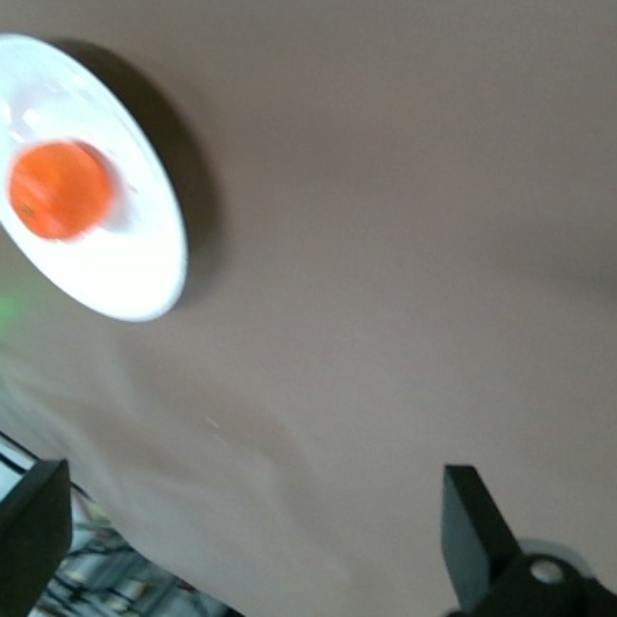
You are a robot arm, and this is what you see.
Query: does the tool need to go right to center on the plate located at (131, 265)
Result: nope
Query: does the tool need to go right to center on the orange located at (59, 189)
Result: nope
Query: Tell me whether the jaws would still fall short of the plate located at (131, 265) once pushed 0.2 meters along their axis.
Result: yep
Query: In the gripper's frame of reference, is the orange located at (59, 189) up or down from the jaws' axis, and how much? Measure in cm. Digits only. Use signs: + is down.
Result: -7
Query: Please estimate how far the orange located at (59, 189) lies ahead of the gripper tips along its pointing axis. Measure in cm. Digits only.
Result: 28
